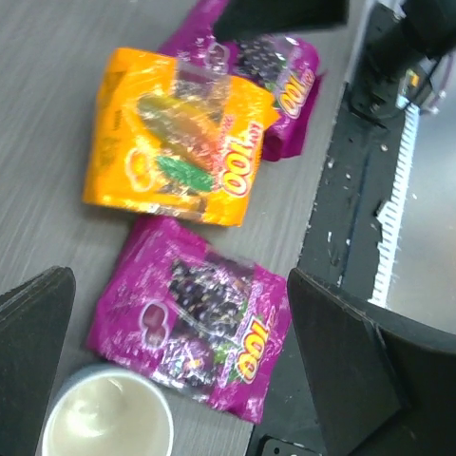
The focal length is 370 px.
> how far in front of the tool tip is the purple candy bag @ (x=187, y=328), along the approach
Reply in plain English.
The approach-axis offset between the TCP and the purple candy bag @ (x=187, y=328) is 2.0 in.
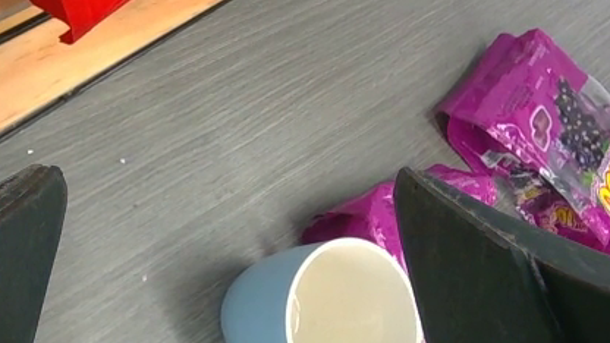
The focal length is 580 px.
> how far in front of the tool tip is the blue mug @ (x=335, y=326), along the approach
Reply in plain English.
The approach-axis offset between the TCP and the blue mug @ (x=335, y=326) is 1.4 in.
